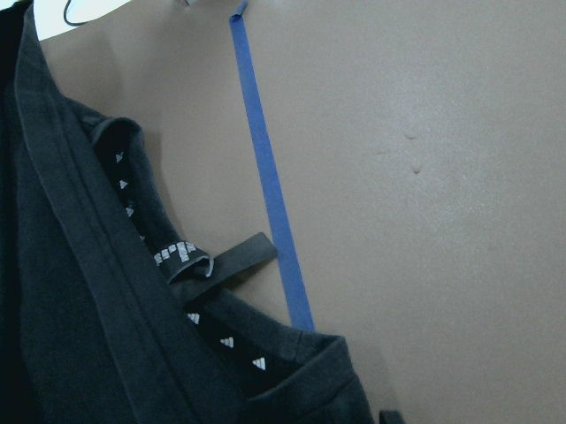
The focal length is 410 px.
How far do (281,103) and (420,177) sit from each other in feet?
0.31

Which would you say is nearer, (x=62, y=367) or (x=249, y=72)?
(x=62, y=367)

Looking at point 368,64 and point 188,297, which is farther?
point 368,64

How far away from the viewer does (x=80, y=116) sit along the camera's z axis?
26.4 cm

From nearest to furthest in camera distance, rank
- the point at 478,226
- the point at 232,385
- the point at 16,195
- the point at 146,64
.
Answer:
the point at 232,385, the point at 478,226, the point at 16,195, the point at 146,64

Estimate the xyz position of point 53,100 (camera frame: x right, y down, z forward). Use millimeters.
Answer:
(-149, -71, 263)

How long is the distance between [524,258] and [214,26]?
24.7 cm

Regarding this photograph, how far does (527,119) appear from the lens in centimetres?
20.8

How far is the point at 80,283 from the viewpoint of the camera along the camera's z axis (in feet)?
0.69

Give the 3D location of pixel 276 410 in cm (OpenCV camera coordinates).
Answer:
(-0.3, 7.7, 15.8)

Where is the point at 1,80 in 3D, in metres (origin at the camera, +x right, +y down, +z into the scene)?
(-0.195, -0.090, 0.281)

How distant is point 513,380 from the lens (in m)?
0.16

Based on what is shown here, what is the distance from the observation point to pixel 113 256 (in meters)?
0.20

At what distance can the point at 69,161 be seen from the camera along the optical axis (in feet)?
0.77

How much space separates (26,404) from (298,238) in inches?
5.91

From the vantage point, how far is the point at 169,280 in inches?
7.83

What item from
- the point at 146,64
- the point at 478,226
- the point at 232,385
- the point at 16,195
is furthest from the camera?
the point at 146,64

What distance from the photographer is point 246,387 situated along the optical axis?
0.17 m

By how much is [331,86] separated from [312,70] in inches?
0.74

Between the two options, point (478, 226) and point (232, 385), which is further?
point (478, 226)

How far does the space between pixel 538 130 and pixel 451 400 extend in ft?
0.45

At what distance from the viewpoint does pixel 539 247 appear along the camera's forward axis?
0.587ft

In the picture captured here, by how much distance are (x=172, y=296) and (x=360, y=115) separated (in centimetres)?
14.0
